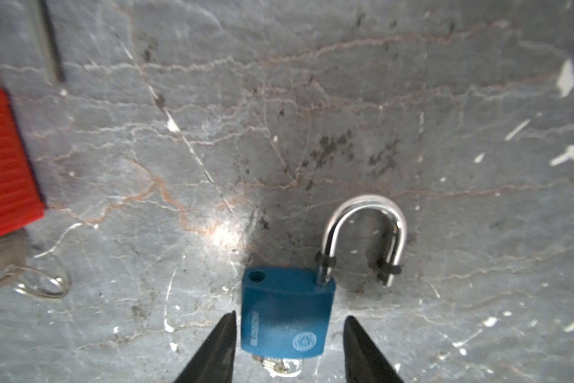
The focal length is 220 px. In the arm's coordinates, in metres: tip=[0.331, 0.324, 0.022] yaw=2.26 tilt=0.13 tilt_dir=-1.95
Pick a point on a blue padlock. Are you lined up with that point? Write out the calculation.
Blue padlock: at (287, 312)
Going straight down, the gripper lands at: (286, 325)
Offset right in the picture ≈ 0.001 m
Offset up in the picture ≈ 0.012 m
Picture right, in the arm's axes = (cos(yaw), sin(yaw)) = (cos(2.26), sin(2.26)) = (-0.636, 0.772)
Picture up, in the arm's axes = (-sin(yaw), cos(yaw)) = (-0.772, -0.636)
Move = offset right * picture right + offset up * picture up = 0.001 * (-0.636, 0.772) + 0.012 * (-0.772, -0.636) = (-0.010, -0.007) m
New position = tip + move = (0.331, 0.324) + (-0.010, -0.007) = (0.321, 0.317) m
Distance to move = sqrt((-0.010)^2 + (-0.007)^2) = 0.012 m
Lined up (within 0.02 m)? 0.012 < 0.02, so yes
